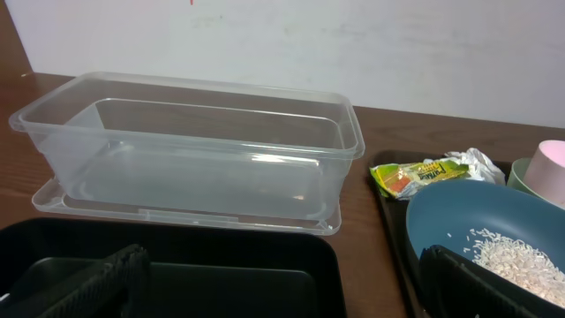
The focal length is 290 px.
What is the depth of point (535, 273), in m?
0.277
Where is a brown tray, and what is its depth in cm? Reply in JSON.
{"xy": [393, 208], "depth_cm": 34.5}
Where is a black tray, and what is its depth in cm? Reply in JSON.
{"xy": [230, 273], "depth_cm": 25.8}
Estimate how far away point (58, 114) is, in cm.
30.3
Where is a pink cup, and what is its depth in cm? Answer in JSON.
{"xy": [544, 177], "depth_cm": 31.0}
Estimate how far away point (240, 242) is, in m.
0.252
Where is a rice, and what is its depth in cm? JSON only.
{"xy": [507, 256], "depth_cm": 29.1}
